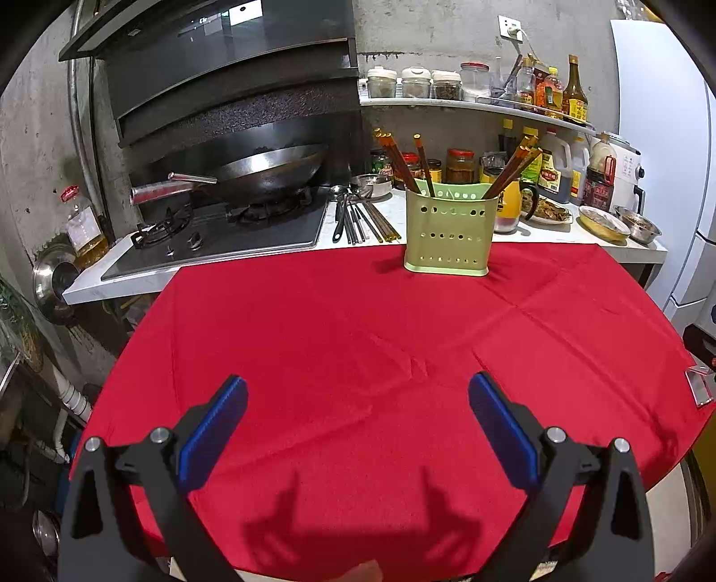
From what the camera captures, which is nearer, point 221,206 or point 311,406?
point 311,406

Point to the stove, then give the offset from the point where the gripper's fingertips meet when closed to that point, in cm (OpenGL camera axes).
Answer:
(215, 237), offset (-35.5, 19.6, -48.3)

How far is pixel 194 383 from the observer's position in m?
0.288

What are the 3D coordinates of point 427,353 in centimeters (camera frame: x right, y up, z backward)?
(8.1, -6.0, -30.5)

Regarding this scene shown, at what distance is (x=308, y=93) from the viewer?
0.646 meters

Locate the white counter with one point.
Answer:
(559,235)

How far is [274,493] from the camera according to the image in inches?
7.54

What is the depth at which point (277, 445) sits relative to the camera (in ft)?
0.756

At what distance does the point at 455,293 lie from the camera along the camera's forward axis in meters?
0.384

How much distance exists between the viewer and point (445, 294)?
384mm

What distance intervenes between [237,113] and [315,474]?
94.2 centimetres

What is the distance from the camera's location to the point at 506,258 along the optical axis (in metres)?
0.445

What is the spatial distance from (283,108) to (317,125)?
12.1 centimetres

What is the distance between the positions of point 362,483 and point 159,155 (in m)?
1.130

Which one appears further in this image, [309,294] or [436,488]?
[309,294]

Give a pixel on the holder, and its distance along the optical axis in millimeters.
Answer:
(449,235), 382 millimeters

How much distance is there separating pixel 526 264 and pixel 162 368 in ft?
1.998

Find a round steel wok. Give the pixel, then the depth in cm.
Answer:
[264, 172], 49.7 cm

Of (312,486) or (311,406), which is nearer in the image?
(312,486)

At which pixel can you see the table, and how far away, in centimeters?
[313,340], 33.6 centimeters

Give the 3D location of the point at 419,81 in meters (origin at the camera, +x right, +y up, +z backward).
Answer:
(0.169, 0.592, -0.552)

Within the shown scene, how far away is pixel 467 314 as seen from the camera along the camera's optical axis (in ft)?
1.142
